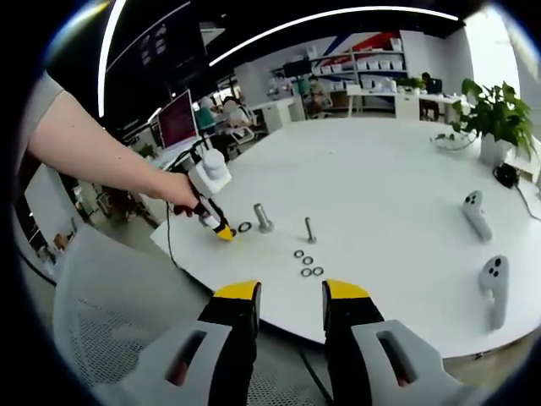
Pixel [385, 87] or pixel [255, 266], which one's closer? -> Pixel [255, 266]
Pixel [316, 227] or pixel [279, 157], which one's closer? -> Pixel [316, 227]
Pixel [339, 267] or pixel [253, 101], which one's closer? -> Pixel [339, 267]
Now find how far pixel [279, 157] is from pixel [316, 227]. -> 43.7 centimeters
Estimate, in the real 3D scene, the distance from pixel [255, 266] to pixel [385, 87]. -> 329.3 centimeters
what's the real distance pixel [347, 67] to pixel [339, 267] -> 538.7 centimeters
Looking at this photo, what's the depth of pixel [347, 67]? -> 364.3 centimeters
